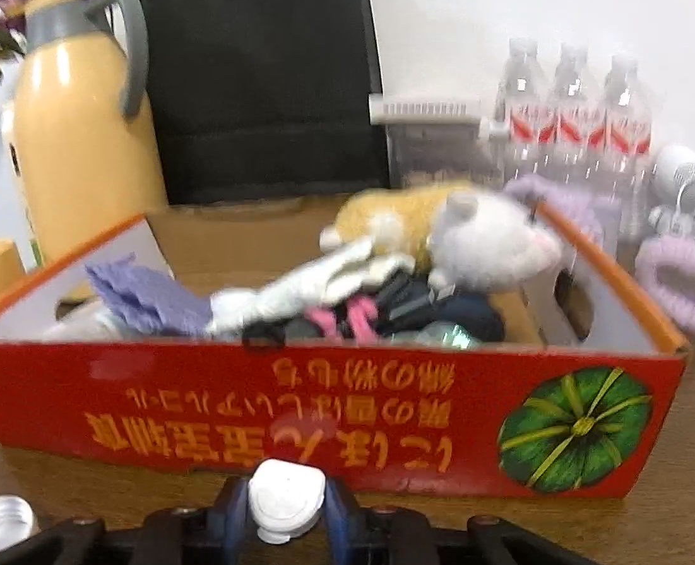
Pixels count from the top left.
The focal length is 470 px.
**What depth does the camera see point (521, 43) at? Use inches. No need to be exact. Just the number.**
18

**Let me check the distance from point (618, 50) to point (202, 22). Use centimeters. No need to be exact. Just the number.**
48

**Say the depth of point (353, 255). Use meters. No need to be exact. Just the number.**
0.19

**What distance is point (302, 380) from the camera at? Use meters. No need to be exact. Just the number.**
0.15

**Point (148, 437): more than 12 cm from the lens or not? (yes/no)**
yes

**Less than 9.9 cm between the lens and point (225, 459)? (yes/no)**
no

